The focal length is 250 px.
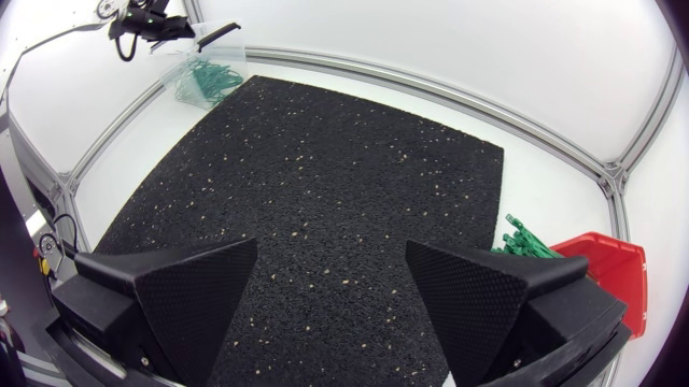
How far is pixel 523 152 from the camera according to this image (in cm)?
39.1

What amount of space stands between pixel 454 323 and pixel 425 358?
212 mm

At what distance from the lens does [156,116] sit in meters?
0.543

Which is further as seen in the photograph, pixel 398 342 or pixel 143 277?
pixel 398 342

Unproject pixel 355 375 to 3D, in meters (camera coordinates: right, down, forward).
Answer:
(0.023, 0.214, 0.206)

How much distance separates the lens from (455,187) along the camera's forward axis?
33.9 cm

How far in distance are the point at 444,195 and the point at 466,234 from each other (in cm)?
6.9

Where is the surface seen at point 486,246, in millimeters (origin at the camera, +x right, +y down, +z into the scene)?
(207, 89, 280)

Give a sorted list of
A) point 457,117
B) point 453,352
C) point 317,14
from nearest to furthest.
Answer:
point 453,352, point 457,117, point 317,14

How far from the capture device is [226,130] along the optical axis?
44.9 cm

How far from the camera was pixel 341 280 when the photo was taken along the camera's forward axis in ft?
0.905

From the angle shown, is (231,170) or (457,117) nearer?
(231,170)

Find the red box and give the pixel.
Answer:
[603,263]

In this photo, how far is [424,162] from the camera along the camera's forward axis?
37.0cm

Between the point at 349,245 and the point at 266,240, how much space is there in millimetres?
110

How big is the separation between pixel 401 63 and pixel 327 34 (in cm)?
19.5

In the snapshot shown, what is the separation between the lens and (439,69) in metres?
0.459

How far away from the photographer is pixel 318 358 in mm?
221
